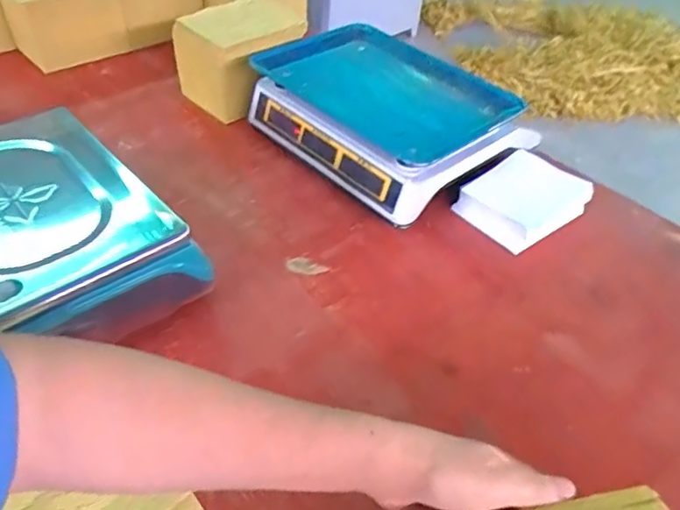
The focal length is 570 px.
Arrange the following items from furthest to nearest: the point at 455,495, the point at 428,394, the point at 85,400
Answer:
the point at 428,394
the point at 455,495
the point at 85,400

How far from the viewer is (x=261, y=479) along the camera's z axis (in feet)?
1.12

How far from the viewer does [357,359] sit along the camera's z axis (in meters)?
0.55

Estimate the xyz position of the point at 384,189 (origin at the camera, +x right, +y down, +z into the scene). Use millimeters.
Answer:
(54, -80, 693)

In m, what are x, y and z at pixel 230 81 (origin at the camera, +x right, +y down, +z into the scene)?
(-0.166, -0.262, 0.854)

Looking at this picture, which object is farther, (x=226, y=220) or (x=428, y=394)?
(x=226, y=220)

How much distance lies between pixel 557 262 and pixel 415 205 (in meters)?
0.19

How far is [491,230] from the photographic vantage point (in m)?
0.72

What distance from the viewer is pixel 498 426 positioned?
1.770ft

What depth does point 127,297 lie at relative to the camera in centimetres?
52.5

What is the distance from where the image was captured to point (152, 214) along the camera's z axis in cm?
54.0

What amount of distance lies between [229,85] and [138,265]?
1.423 ft

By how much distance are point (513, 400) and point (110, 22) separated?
904 millimetres

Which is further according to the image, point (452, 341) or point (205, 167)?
point (205, 167)

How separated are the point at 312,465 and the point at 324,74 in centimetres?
61.0

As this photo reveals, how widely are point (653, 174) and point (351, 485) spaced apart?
2424mm

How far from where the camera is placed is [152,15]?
1012 millimetres

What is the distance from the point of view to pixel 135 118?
32.70 inches

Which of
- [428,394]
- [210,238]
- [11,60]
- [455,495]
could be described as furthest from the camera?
[11,60]

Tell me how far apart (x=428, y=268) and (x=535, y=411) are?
206 millimetres

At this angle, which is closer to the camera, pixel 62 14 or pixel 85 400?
pixel 85 400

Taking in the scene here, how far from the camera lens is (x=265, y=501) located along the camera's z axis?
0.46 meters

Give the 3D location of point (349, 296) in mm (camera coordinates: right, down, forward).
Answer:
(10, 46, 631)
